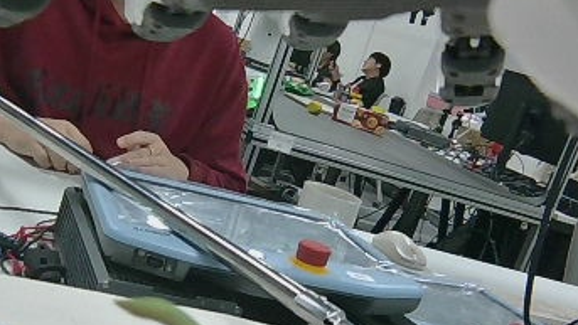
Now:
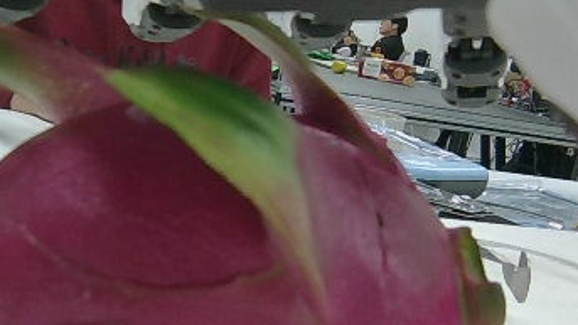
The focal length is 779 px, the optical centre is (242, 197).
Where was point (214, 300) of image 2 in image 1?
out of view
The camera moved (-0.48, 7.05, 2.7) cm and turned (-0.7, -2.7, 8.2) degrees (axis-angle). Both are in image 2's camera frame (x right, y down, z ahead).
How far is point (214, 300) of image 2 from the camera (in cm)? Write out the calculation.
In image 1: out of view, so can't triangulate
Estimated depth: about 12.2 cm
